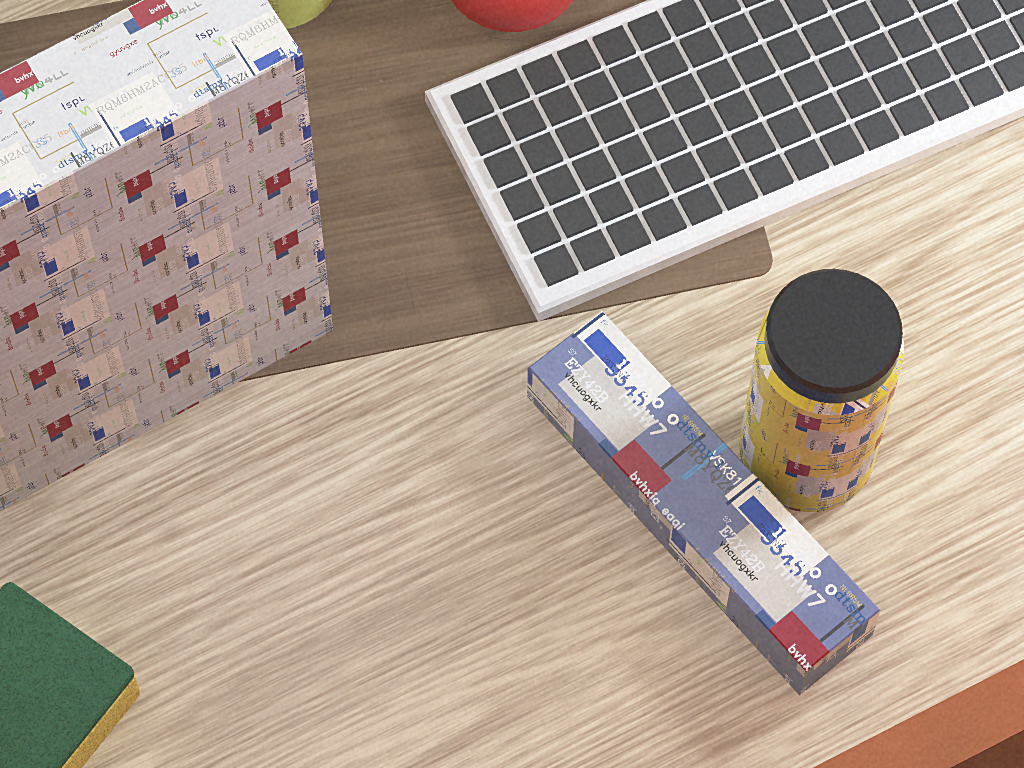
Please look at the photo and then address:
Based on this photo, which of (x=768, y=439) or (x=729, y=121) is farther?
(x=729, y=121)

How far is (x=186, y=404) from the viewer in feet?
5.181

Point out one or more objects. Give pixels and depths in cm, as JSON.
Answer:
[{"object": "jar", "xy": [821, 388], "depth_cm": 143.8}]

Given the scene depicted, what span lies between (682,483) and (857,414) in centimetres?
11.0

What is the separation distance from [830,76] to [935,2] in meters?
0.067

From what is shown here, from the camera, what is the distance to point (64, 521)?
1566 mm

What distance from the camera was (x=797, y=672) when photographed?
4.964ft

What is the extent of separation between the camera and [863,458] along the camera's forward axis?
1.520 meters

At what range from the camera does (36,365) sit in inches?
57.28

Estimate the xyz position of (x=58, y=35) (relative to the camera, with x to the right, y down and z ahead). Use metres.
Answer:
(-0.224, -0.172, 1.663)

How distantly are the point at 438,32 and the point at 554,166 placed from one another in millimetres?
100

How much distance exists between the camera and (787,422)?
1.476 metres

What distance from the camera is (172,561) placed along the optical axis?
1558 mm

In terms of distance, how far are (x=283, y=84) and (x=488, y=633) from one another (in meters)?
0.309

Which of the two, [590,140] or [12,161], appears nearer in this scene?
[12,161]

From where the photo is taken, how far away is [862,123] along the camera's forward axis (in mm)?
1627

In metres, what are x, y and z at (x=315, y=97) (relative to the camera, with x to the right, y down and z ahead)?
(-0.096, -0.140, 1.650)

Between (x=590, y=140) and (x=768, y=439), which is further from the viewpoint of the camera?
(x=590, y=140)
